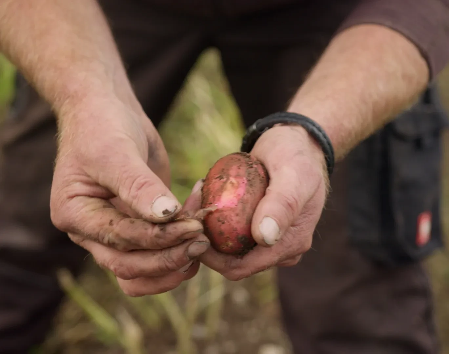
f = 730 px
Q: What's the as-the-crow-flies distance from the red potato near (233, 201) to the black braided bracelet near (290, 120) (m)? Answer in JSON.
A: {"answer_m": 0.078}
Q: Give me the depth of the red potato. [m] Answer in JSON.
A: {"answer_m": 0.519}
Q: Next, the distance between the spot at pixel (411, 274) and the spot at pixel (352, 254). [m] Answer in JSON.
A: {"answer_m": 0.067}
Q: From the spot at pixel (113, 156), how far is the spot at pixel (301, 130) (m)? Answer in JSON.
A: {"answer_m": 0.141}
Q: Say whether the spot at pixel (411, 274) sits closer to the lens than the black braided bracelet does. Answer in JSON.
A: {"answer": false}
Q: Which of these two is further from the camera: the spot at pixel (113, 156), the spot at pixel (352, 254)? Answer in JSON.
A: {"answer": "spot at pixel (352, 254)"}
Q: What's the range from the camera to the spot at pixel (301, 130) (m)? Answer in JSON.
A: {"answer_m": 0.539}
